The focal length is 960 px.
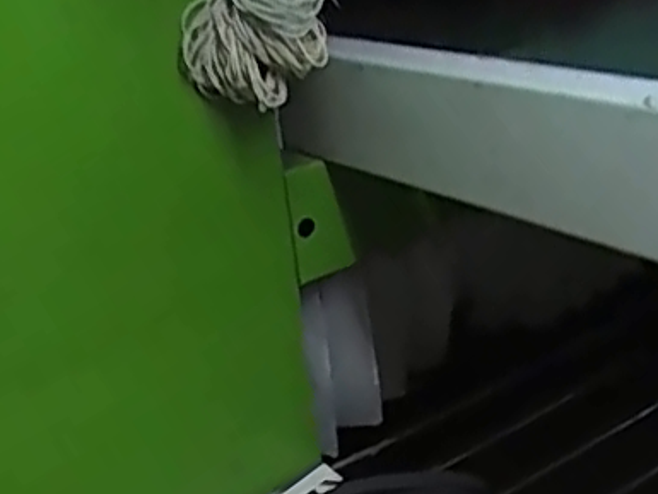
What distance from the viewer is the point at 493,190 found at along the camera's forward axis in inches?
22.89

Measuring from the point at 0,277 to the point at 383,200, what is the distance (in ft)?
0.926

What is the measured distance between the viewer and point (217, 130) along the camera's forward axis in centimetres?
66.4

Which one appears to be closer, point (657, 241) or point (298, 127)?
point (657, 241)

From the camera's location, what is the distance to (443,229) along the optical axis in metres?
0.807

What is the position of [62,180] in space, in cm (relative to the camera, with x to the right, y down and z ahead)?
(-16.9, -4.2, 61.6)

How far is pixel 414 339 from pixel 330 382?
0.106 meters

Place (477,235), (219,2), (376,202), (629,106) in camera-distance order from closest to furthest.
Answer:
(629,106) → (219,2) → (376,202) → (477,235)

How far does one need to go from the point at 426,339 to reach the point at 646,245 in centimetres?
42.4

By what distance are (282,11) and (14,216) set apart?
21.0 centimetres

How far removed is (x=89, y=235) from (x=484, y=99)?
0.931 feet

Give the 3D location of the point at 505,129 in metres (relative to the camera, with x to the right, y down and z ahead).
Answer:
(0.101, -0.067, 0.555)

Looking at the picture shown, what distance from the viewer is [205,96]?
63.7 cm

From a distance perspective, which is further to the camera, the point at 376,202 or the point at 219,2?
the point at 376,202

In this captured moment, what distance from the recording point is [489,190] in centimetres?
58.7

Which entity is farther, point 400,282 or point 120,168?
point 400,282

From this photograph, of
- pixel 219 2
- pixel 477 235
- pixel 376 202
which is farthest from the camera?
pixel 477 235

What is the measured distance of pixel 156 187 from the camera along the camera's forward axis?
67.1cm

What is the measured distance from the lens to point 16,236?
0.623 meters

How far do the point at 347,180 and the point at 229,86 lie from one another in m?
0.141

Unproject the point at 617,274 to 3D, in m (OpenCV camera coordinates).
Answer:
(0.303, 0.029, 1.004)

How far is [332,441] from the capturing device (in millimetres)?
827

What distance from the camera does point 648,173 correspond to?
46.7cm
